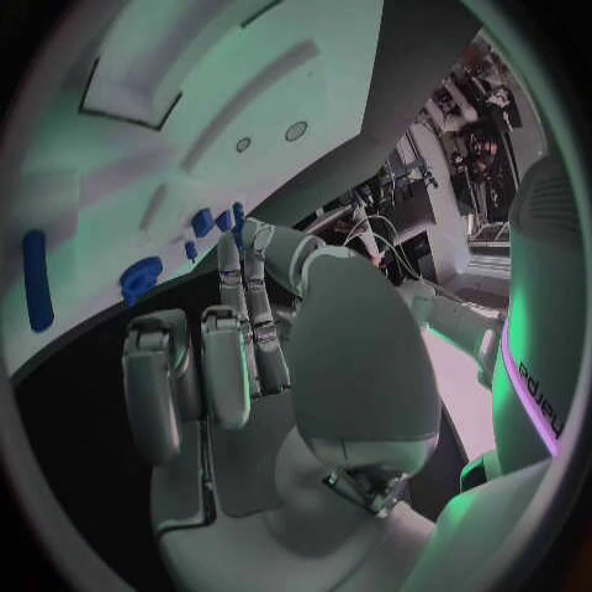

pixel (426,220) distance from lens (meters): 1.102
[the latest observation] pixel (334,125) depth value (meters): 0.143
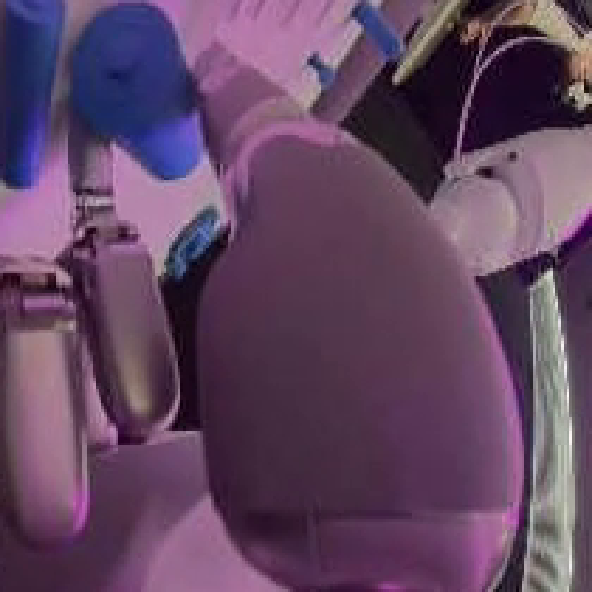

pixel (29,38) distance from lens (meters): 0.056
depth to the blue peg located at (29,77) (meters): 0.062
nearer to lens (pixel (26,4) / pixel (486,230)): pixel (26,4)
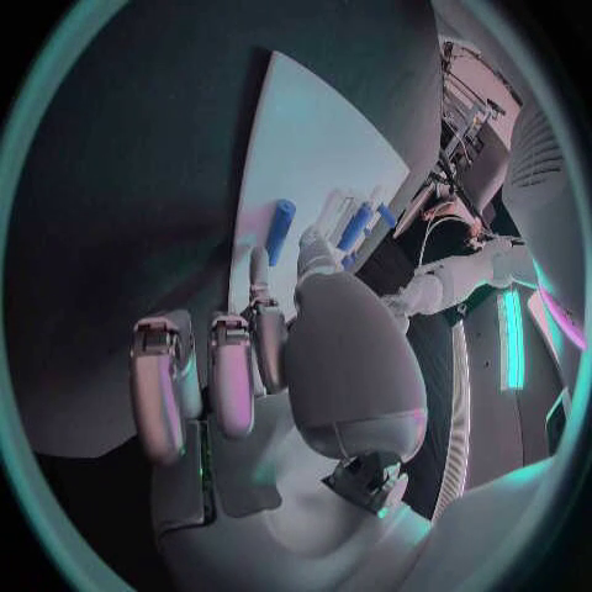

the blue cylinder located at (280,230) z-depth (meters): 0.123
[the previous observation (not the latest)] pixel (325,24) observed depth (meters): 0.227
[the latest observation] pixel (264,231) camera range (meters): 0.133
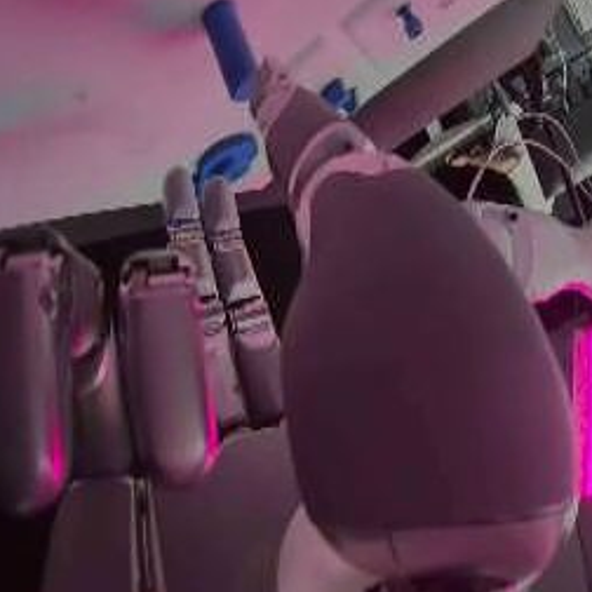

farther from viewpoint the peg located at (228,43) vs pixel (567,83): pixel (567,83)
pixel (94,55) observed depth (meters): 0.112
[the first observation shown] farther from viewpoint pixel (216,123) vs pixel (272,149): pixel (272,149)
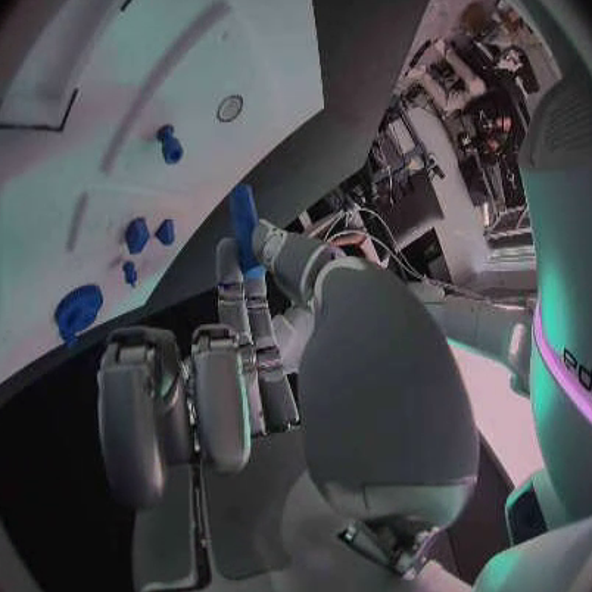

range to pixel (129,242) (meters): 0.141
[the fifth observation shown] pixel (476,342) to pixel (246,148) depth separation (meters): 0.114
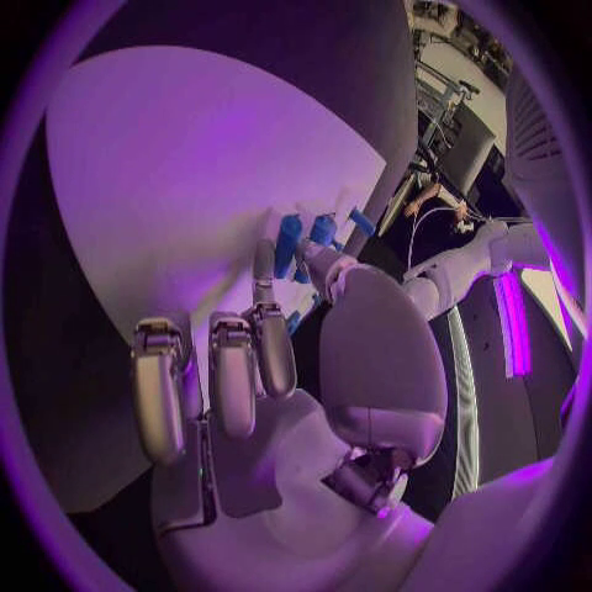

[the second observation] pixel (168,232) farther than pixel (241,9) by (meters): 0.187
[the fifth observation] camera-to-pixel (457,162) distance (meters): 2.115
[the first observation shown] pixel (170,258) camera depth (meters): 0.207
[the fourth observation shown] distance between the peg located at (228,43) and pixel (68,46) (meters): 0.074
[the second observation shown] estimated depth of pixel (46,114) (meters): 0.076
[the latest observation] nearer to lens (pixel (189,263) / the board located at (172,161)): board located at (172,161)
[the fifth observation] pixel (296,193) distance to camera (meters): 0.432
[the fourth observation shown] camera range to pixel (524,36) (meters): 0.377
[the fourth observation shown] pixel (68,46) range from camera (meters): 0.099
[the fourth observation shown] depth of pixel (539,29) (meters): 0.365
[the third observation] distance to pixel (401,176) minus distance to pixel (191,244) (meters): 0.166
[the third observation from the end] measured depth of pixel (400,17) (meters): 0.192
